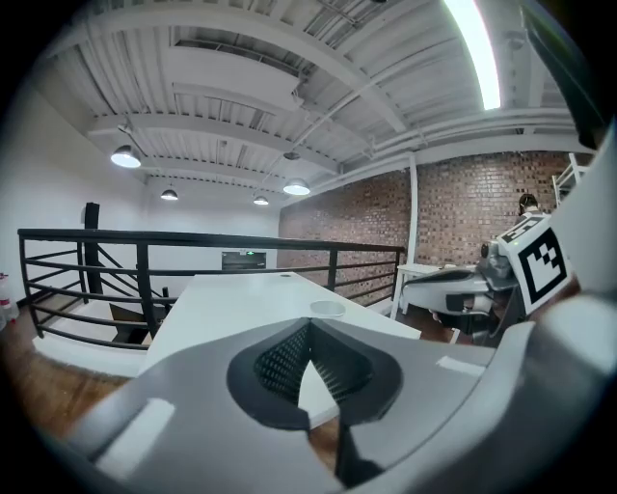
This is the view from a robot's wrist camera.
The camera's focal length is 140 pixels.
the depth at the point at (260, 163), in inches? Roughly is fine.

143

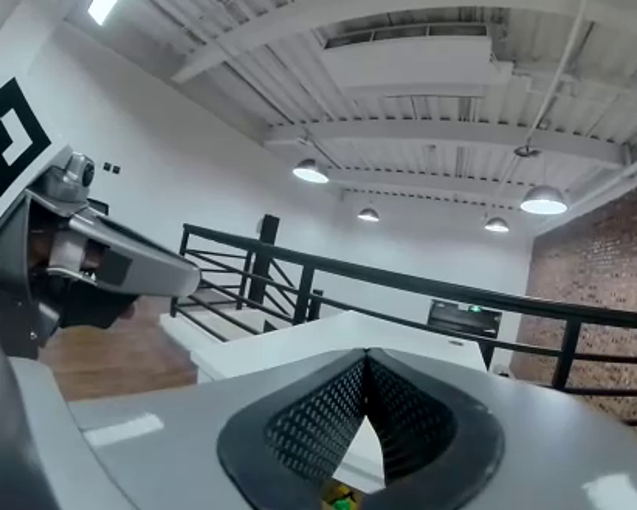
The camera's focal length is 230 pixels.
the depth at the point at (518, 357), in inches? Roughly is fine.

160

